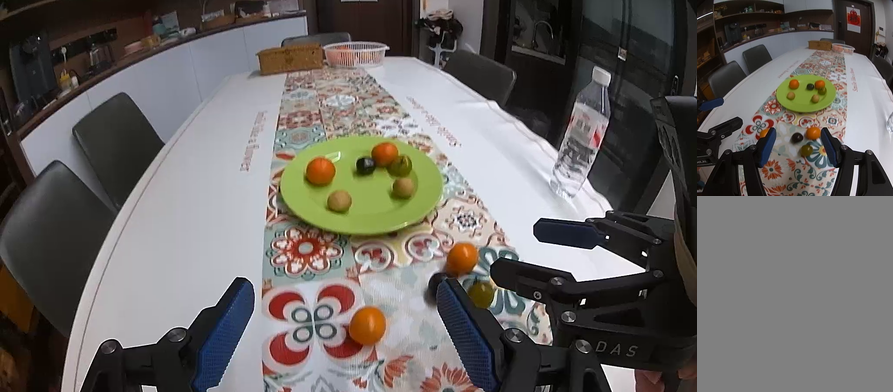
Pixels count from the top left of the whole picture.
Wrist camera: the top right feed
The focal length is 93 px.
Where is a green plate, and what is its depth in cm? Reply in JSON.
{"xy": [797, 105], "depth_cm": 29.0}
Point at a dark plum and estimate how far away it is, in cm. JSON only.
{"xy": [796, 138], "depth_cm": 20.7}
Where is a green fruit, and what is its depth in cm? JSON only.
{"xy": [806, 150], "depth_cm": 18.1}
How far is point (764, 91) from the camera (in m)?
0.39
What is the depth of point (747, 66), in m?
0.89
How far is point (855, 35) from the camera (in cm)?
141.1
